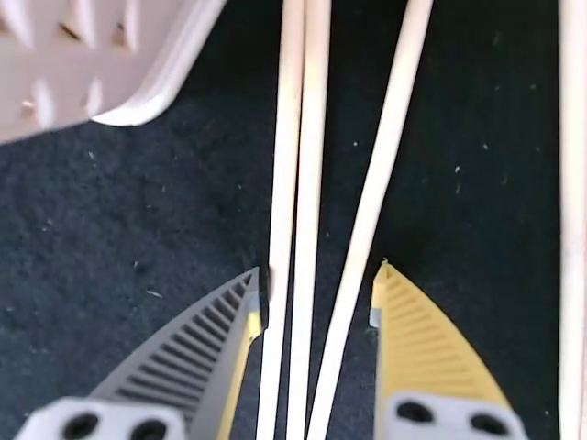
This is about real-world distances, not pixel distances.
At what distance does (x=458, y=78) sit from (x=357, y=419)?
11.8cm

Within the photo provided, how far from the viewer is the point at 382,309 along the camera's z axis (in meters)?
0.107

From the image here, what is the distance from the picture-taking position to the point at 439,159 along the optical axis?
4.54 inches

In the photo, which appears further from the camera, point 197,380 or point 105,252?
point 105,252

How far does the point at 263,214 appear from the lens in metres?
0.124

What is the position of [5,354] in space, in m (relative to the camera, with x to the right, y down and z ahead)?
(-0.104, 0.048, 0.150)

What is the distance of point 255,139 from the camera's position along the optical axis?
0.116 m

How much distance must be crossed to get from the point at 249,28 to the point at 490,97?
6.5 cm

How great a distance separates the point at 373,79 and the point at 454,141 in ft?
0.092

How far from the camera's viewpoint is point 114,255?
132 millimetres

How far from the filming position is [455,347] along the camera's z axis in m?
0.090

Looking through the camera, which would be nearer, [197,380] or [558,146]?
[197,380]

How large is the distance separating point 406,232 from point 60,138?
10.4cm

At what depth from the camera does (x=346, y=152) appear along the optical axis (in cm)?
11.6

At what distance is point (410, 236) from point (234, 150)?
0.058 metres

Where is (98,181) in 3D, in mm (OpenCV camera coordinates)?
(-58, -12, 124)

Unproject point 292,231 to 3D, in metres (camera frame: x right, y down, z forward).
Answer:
(0.000, 0.003, 0.127)

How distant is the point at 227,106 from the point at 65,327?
0.096 meters

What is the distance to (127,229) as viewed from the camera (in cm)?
12.9

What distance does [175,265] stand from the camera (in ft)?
0.434
